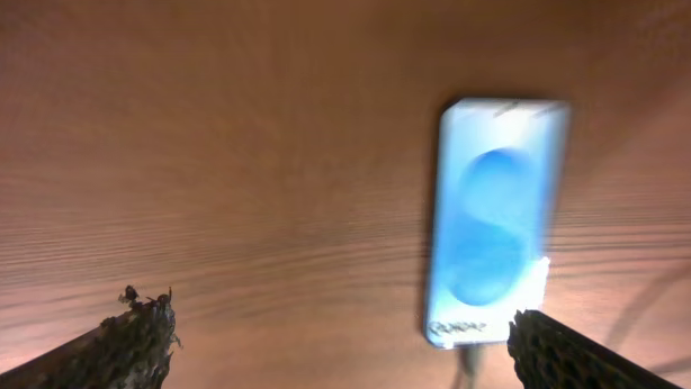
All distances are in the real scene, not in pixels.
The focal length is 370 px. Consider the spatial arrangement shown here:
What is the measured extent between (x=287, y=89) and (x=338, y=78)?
29 millimetres

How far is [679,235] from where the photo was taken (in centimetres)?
27.0

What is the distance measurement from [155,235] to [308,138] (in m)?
0.102

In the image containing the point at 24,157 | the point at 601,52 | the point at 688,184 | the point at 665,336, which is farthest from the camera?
the point at 665,336

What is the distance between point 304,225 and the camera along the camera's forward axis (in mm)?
220

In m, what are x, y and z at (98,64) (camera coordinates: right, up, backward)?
(-0.125, 0.066, -0.185)

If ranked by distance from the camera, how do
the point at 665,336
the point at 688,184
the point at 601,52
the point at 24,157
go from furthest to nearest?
the point at 665,336, the point at 688,184, the point at 601,52, the point at 24,157

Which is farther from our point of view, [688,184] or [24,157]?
[688,184]

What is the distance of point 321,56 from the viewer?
20.2 centimetres

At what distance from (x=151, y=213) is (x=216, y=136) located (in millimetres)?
56

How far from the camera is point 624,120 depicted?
0.796 feet

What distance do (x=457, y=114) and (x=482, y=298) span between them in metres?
0.123

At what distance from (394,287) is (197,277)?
0.400ft

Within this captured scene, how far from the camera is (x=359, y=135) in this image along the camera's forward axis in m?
0.215

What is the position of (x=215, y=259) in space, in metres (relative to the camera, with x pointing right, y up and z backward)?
(-0.076, -0.038, -0.215)

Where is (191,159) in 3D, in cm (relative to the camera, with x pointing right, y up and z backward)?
(-8.4, 1.9, -20.2)

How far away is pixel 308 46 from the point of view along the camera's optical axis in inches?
7.89

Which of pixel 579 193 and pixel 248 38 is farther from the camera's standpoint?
pixel 579 193

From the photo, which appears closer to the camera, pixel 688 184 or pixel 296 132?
pixel 296 132

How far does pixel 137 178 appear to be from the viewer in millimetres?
199

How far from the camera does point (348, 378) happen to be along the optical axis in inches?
9.68

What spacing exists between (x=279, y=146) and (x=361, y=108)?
0.052 m

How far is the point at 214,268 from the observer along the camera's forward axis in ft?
0.707
